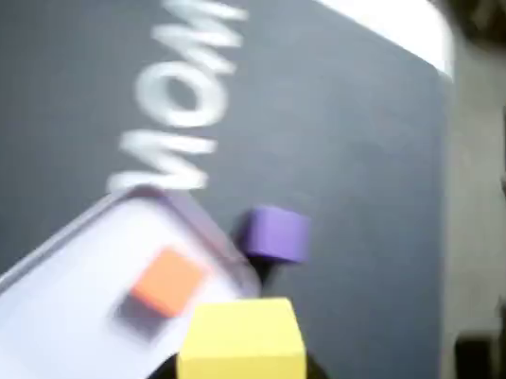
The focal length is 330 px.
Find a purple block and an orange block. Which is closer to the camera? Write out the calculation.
Purple block: pixel (276, 235), depth ≈ 15.9 cm
Orange block: pixel (173, 278), depth ≈ 13.8 cm
Comparison: 13.8 < 15.9
Closer to the camera: orange block
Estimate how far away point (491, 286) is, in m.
1.173
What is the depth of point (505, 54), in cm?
136.8
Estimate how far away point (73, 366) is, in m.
0.135
